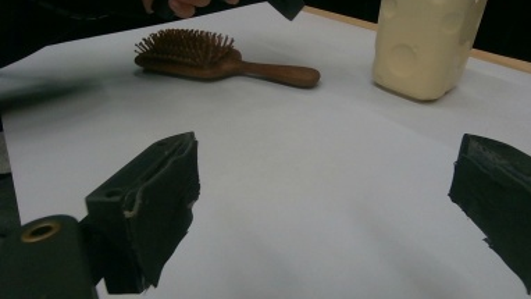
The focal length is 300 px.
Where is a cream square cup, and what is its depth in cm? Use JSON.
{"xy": [427, 34], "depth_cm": 27.5}
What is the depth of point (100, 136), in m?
0.277
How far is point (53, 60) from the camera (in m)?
0.429
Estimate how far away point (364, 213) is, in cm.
20.2
